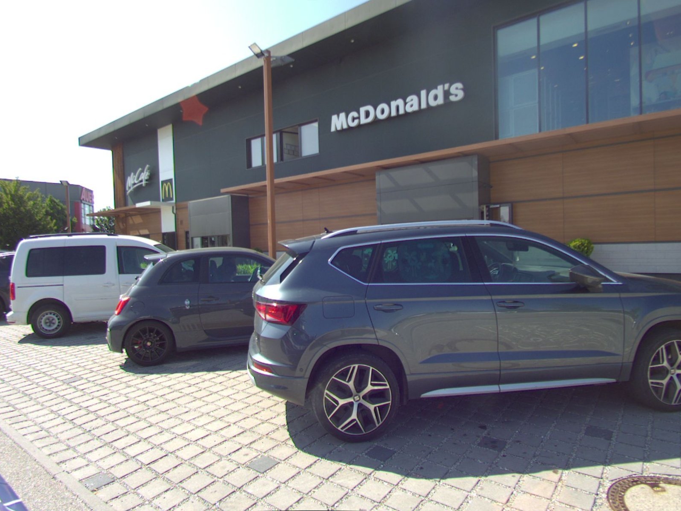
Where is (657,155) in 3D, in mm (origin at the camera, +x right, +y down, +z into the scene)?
(8176, -2512, 11522)

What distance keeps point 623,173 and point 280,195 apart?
12.9 m

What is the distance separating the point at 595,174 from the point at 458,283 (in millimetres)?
11175

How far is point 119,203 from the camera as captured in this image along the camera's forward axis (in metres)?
28.9

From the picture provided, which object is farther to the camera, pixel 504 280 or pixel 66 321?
pixel 66 321

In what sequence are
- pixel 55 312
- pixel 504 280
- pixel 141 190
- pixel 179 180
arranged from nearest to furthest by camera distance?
pixel 504 280
pixel 55 312
pixel 179 180
pixel 141 190

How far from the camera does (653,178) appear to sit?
38.0 ft

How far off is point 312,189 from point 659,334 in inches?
619

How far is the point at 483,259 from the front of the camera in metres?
3.42

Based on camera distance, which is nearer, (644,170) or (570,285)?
(570,285)

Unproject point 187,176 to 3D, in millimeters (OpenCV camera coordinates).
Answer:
(-8819, -4459, 23980)

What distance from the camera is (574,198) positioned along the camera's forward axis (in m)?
12.6

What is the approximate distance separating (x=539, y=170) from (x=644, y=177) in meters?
2.52

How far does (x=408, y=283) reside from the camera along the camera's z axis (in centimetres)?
323

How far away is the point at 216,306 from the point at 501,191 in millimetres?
10960

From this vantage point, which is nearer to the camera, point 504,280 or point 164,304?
point 504,280

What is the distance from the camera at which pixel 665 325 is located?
3567 mm

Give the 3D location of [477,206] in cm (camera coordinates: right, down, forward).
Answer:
(412, -144, 1312)

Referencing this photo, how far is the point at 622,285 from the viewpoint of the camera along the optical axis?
11.4 feet

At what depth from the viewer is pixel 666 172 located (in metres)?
11.4

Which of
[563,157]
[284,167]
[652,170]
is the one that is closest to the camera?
[652,170]

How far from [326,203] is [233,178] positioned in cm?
627

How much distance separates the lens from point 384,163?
47.2ft
